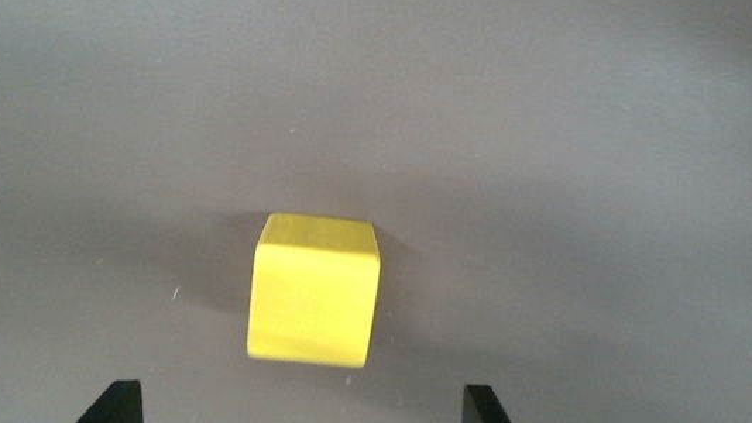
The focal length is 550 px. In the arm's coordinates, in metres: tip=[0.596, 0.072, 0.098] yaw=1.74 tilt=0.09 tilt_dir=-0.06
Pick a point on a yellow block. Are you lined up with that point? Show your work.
Yellow block: pixel (316, 268)
Spot straight below the gripper: (318, 318)
Offset right in the image ≈ 0.001 m
Offset up in the image ≈ 0.021 m
Image right, in the arm's axes = (cos(yaw), sin(yaw)) = (cos(1.74), sin(1.74)) = (-0.168, 0.986)
Image up, in the arm's axes = (-sin(yaw), cos(yaw)) = (-0.986, -0.168)
Move = offset right × image right + offset up × image up = 0.001 × (-0.168, 0.986) + 0.021 × (-0.986, -0.168) = (-0.021, -0.003) m
Target = tip + move = (0.596, 0.072) + (-0.021, -0.003) = (0.575, 0.069) m
Length of the move = √((-0.021)² + (-0.003)²) = 0.021 m
Lined up (within 0.02 m)? 0.021 ≥ 0.02, so no
